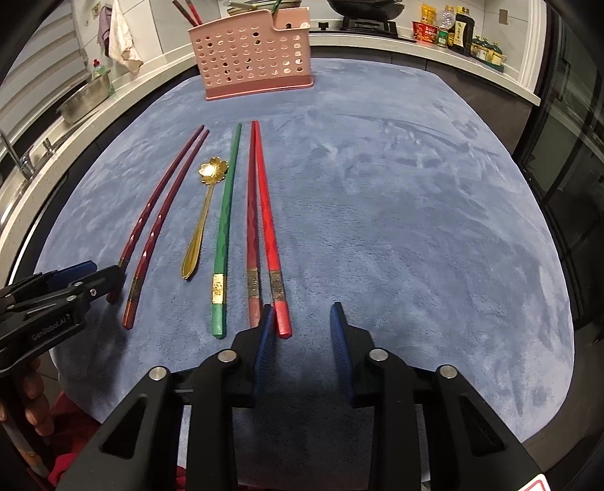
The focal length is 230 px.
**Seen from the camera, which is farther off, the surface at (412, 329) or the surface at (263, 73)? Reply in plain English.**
Of the surface at (412, 329) and the surface at (263, 73), the one sitting further away is the surface at (263, 73).

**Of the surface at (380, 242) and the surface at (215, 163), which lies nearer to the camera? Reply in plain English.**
Of the surface at (380, 242) and the surface at (215, 163), the lower depth value goes to the surface at (380, 242).

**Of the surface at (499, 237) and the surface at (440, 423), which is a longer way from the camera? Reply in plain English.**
Of the pair the surface at (499, 237) and the surface at (440, 423), the one farther out is the surface at (499, 237).

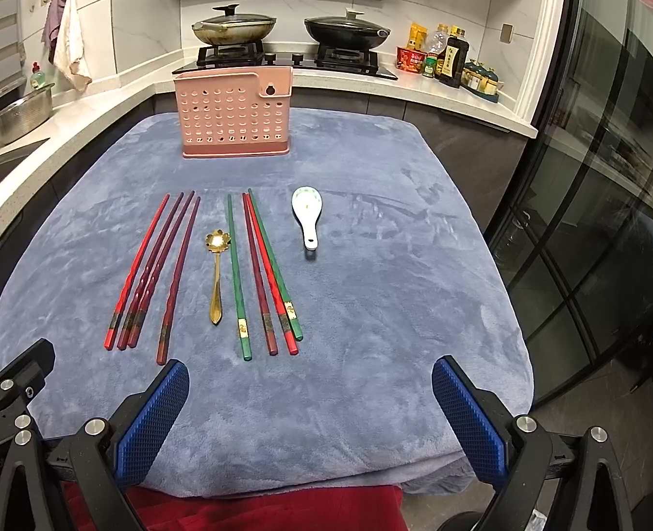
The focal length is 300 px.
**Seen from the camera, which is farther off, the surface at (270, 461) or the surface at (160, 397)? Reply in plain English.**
Of the surface at (270, 461) and the surface at (160, 397), the one sitting further away is the surface at (270, 461).

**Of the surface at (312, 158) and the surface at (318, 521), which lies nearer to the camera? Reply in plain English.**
Of the surface at (312, 158) and the surface at (318, 521), the lower depth value goes to the surface at (318, 521).

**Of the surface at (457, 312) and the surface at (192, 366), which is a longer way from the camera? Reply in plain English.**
Of the pair the surface at (457, 312) and the surface at (192, 366), the one farther out is the surface at (457, 312).

